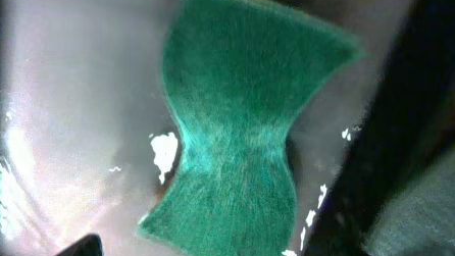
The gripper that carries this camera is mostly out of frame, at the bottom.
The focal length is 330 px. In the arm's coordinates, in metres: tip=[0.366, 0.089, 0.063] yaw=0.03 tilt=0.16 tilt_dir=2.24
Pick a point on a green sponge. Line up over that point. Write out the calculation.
Green sponge: pixel (254, 54)
Where the gripper would land: (224, 181)
Offset right in the picture ≈ 0.010 m
Offset up in the picture ≈ 0.053 m
Picture right, in the arm's axes = (cos(yaw), sin(yaw)) = (cos(0.03), sin(0.03)) = (1.000, 0.030)
Picture up, in the arm's axes = (-sin(yaw), cos(yaw)) = (-0.030, 1.000)
Move = offset right × picture right + offset up × picture up = 0.010 × (1.000, 0.030) + 0.053 × (-0.030, 1.000) = (0.008, 0.053) m
Target = tip + move = (0.366, 0.089) + (0.008, 0.053) = (0.374, 0.142) m
Length of the move = √(0.008² + 0.053²) = 0.054 m
Already lined up (within 0.02 m)? 0.054 ≥ 0.02, so no
